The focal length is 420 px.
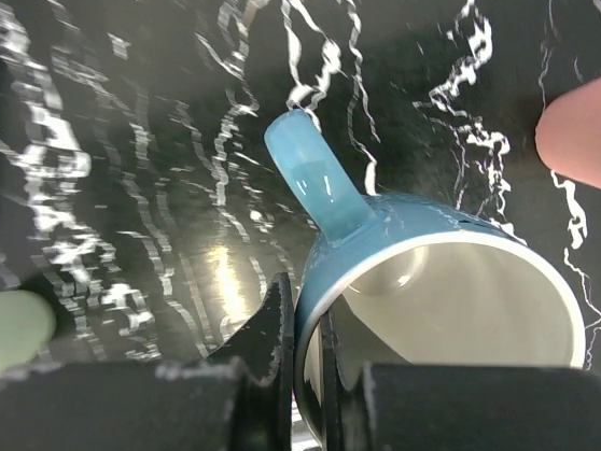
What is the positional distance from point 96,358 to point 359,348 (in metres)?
0.355

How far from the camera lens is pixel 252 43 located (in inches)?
12.24

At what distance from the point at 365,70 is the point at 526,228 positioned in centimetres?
16.9

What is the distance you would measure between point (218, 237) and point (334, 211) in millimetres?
242

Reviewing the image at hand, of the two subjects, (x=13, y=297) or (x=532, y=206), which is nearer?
(x=532, y=206)

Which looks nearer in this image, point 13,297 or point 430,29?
point 430,29

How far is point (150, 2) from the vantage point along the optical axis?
0.313 m

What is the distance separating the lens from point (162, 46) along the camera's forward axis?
31.8 cm

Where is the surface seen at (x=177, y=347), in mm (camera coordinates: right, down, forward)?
(-105, 104, 359)

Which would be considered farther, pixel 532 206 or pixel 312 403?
pixel 532 206

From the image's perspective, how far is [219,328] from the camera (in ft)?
1.157

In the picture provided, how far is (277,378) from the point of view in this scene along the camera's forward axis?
0.246 feet

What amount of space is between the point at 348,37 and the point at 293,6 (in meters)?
0.045

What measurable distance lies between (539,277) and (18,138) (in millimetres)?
379

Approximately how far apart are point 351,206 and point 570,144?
0.206 m

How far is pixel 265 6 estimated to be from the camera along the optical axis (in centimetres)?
30.5

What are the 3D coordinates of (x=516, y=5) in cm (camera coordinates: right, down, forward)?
(15.0, -15.3, 28.8)

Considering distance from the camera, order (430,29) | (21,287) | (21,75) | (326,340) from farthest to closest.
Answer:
1. (21,287)
2. (21,75)
3. (430,29)
4. (326,340)

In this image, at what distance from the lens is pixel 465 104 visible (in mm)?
303

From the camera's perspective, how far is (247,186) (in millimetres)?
329

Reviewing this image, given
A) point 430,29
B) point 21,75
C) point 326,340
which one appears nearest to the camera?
point 326,340

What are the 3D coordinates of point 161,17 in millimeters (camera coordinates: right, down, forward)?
(-102, -153, 314)

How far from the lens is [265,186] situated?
12.91 inches
